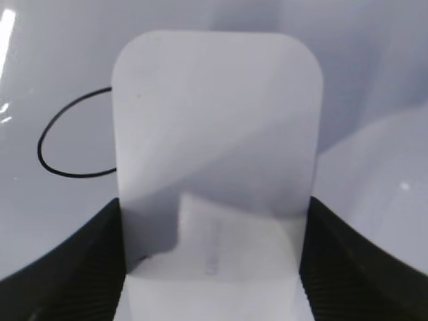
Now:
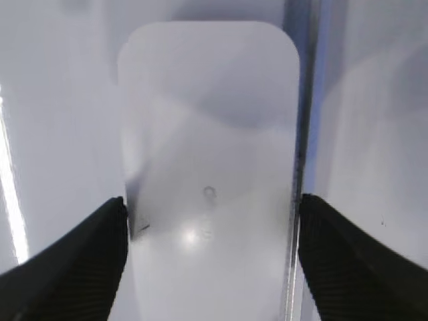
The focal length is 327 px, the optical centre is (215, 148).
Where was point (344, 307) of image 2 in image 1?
on the gripper
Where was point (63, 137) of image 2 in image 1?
[399, 192]
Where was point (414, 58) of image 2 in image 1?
out of view
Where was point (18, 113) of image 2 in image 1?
[379, 159]
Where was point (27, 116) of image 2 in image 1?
[384, 164]
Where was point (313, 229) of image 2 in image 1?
on the gripper
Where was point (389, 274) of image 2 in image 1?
on the gripper
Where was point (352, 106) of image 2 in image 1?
out of view
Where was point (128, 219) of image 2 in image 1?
on the gripper
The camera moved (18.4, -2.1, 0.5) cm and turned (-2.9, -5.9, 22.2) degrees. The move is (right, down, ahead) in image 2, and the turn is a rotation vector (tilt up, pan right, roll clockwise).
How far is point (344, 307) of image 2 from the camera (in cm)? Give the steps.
Match in image 1: it moves with the camera, so can't triangulate
Depth ≈ 8.5 cm
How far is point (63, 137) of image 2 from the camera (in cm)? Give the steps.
Match in image 1: (399, 192)
Lens distortion: small
With the camera's turn undone = (399, 192) rotated by (2.9, 5.9, -22.2) degrees = (446, 94)
Disparity in x = 446 - 63 = 383 px
Pixels from centre = 446 - 215 = 231 px
Depth = (focal length · move right - pixels from centre · move ahead) / disparity = (327 · 18.4 - 231 · 0.5) / 383 = (6016.8 - 115.5) / 383 = 5901.3 / 383 = 15.4 cm
